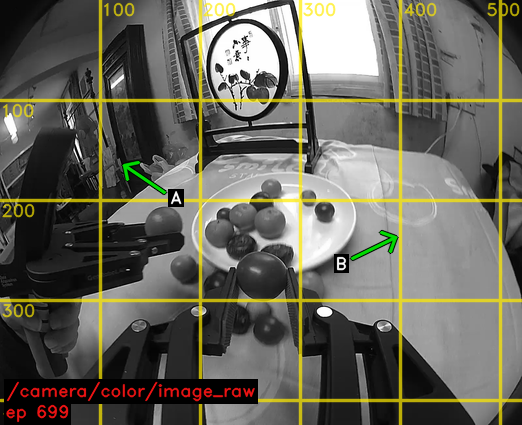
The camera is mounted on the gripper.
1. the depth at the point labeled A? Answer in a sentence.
Measured from the camera, the point labeled A is 61.8 inches away.
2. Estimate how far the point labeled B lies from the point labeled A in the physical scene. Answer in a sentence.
The distance from the point labeled A to the point labeled B is 82.7 inches.
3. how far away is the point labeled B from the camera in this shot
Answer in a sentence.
The photo places the point labeled B at a depth of 10.1 inches.
